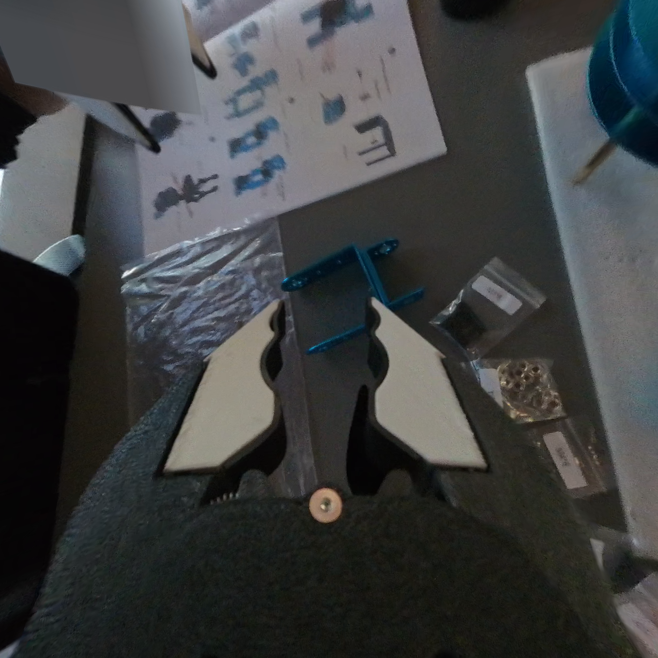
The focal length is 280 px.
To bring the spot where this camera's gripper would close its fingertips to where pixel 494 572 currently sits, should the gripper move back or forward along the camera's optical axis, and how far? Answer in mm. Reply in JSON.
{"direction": "back", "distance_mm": 109}

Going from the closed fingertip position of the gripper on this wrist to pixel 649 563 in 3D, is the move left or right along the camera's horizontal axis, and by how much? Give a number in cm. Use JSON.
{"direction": "right", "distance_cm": 16.4}

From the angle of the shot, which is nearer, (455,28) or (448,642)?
(448,642)

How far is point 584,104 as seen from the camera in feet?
0.575

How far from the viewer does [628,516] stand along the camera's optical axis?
5.83 inches

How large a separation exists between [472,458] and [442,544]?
0.023 meters

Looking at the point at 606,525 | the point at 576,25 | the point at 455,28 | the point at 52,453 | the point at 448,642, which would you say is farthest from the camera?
the point at 52,453

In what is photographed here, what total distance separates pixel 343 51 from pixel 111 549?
0.336 m

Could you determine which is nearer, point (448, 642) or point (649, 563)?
point (448, 642)

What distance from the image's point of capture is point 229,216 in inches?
9.98

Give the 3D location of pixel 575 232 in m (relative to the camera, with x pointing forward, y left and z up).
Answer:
(0.170, -0.152, 0.059)

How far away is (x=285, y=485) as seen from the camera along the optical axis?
0.208 meters

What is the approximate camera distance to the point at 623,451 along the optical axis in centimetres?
15.1

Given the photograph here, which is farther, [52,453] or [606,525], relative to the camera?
[52,453]

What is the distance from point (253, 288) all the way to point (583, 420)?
243 millimetres

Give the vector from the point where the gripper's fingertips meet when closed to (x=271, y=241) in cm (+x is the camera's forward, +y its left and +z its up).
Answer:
(8.5, 4.9, 6.0)

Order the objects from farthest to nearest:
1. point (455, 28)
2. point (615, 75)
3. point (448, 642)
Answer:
point (455, 28), point (615, 75), point (448, 642)

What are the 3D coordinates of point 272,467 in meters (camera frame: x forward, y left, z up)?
(0.076, 0.015, -0.038)

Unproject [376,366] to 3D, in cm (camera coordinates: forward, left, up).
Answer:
(10.4, -1.8, -1.4)

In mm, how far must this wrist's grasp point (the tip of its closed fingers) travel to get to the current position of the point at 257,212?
143

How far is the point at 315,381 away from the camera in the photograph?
212 mm

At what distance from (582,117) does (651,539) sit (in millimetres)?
245

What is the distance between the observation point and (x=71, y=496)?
27.1cm

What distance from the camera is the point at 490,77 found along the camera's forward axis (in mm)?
199

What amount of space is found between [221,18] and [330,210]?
24.4cm

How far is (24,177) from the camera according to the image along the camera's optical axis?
4.183 feet

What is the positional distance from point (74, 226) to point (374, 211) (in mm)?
1812
